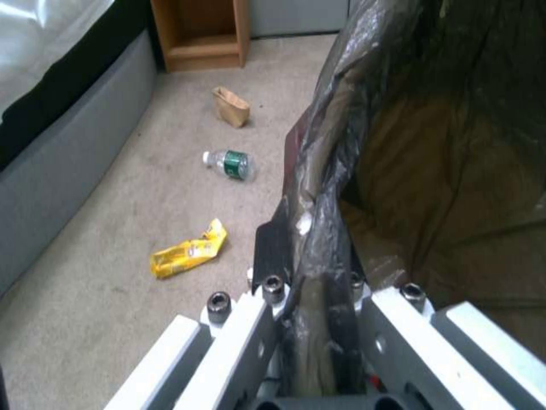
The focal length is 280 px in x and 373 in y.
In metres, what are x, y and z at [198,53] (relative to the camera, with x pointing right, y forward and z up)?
(-0.356, 1.337, 0.555)

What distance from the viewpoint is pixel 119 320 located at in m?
0.597

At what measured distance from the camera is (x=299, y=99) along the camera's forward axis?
3.648ft

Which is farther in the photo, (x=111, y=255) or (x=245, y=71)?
(x=245, y=71)

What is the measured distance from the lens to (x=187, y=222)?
0.776m

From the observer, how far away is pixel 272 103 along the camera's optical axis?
1.112m

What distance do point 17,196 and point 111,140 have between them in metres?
0.328

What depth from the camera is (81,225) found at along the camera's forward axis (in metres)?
0.794

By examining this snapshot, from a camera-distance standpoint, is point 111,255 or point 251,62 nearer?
point 111,255

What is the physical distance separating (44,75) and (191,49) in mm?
727

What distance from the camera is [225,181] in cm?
86.4

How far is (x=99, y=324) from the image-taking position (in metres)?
0.596

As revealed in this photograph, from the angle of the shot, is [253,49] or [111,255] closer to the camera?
[111,255]

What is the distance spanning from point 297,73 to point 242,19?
1.119 feet

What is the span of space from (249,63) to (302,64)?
0.849ft

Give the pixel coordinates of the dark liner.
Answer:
(330, 188)

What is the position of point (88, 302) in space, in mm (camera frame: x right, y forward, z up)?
(-424, 639, -162)

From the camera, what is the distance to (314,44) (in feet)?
4.689
